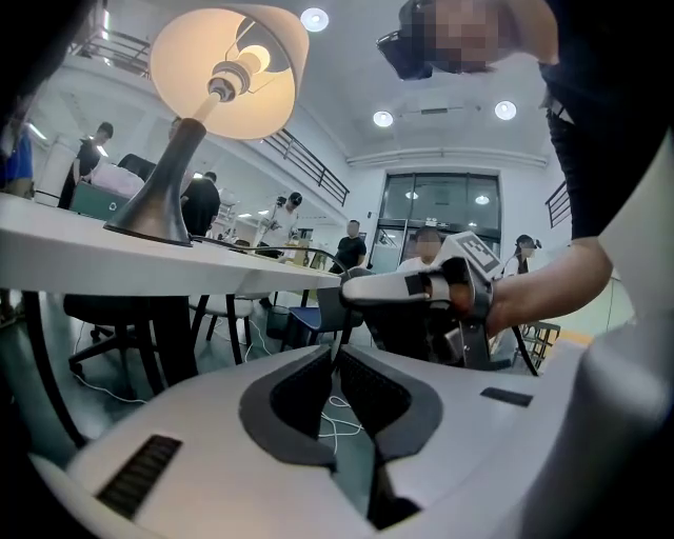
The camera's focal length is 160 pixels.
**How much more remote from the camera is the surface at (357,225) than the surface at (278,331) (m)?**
1.07 m more distance.

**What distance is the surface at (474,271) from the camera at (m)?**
That's 0.13 m.

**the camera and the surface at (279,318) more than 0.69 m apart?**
Yes

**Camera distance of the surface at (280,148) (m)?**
3.02 m or so.

